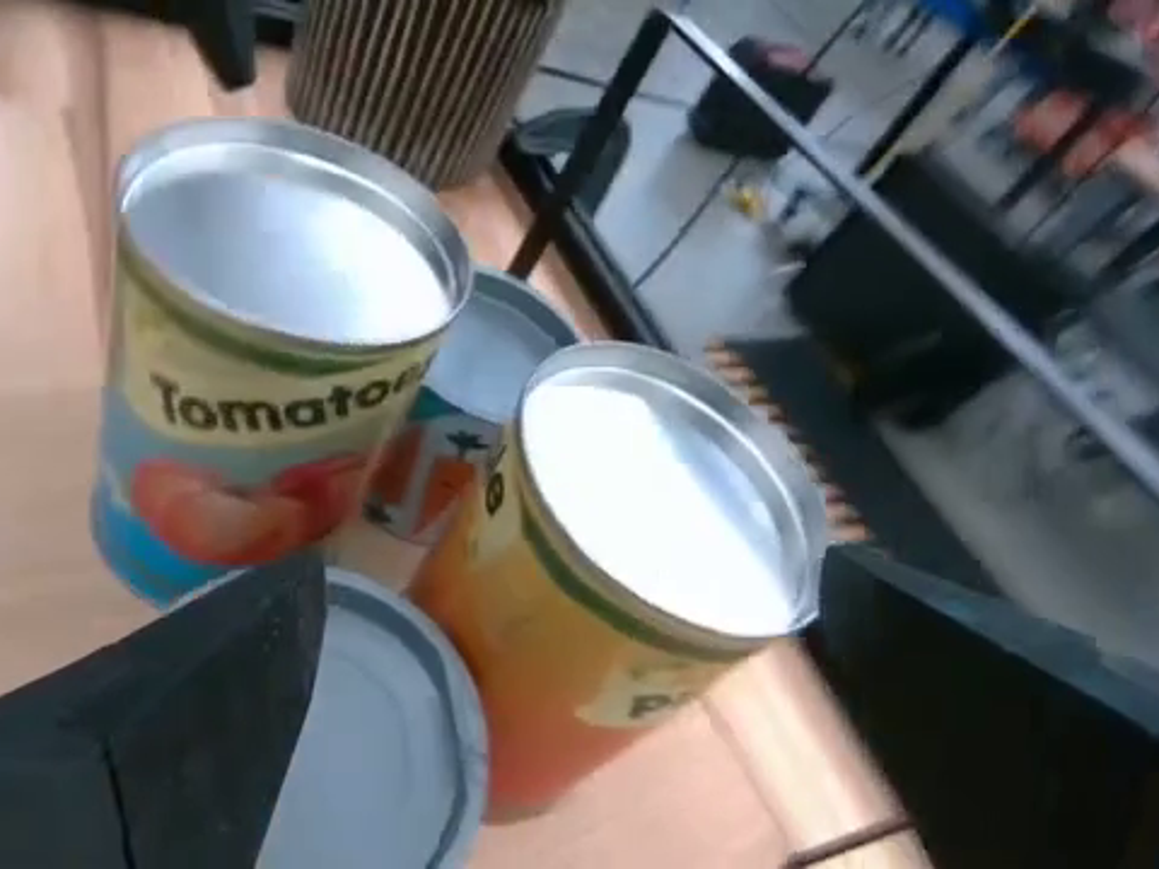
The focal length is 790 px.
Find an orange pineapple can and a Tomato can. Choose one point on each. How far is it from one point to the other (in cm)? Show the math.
Orange pineapple can: pixel (621, 568), depth ≈ 13.2 cm
Tomato can: pixel (288, 249), depth ≈ 14.8 cm
Difference across the image ≈ 8.4 cm
Depth difference = 14.8 - 13.2 = 1.6 cm
Straight-line distance = sqrt(difference across the image^2 + depth difference^2) = sqrt(8.4^2 + 1.6^2) = 8.6 cm
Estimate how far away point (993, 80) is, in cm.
272.5
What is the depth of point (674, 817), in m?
0.213
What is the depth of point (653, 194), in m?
2.506
